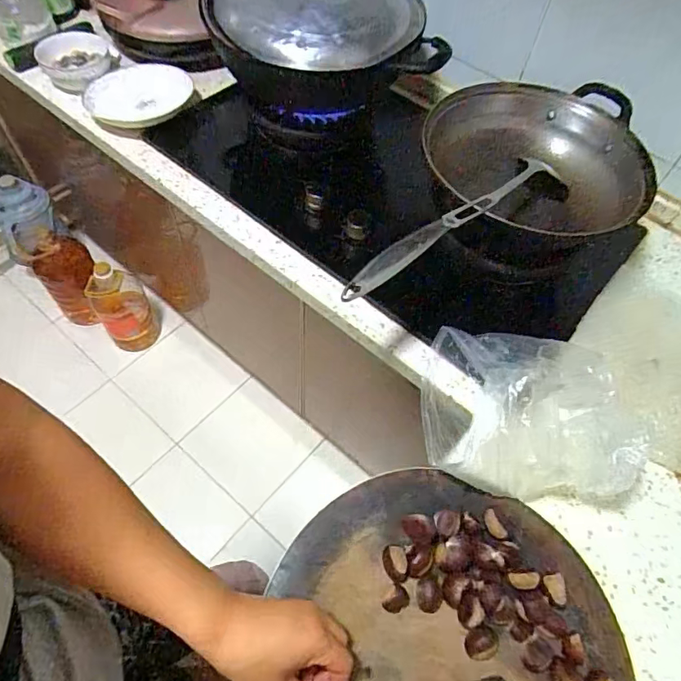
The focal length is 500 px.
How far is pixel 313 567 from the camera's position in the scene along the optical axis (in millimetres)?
516

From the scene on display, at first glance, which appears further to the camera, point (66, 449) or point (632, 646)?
point (632, 646)

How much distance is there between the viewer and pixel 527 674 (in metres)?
0.472

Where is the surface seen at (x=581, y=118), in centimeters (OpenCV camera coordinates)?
(35.8, -32.9, 73.5)

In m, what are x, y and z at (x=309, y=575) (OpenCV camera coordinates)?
(-0.032, 0.242, 0.511)

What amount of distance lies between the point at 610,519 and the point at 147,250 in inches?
62.89

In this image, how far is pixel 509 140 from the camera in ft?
2.603

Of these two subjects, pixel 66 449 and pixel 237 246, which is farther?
pixel 237 246

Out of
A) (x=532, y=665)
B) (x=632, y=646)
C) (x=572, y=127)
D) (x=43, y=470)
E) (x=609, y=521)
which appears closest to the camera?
(x=43, y=470)

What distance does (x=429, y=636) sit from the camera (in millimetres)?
492

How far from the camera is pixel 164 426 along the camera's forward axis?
4.736 feet

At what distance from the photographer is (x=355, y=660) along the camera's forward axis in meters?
0.477

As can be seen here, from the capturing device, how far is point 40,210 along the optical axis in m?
1.452

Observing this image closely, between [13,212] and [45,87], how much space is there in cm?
62.2

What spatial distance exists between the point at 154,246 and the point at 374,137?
110.6 cm

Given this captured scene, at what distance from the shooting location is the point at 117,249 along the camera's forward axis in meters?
1.743

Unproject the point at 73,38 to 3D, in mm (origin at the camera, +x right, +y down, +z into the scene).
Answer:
(-532, -600, 985)

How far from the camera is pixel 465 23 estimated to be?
1.199 meters

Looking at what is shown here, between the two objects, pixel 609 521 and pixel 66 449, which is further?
pixel 609 521

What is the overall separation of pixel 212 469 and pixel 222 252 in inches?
28.60

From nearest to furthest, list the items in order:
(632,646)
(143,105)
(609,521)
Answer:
(632,646) < (609,521) < (143,105)

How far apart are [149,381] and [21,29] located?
916 mm

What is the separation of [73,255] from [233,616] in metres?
1.281
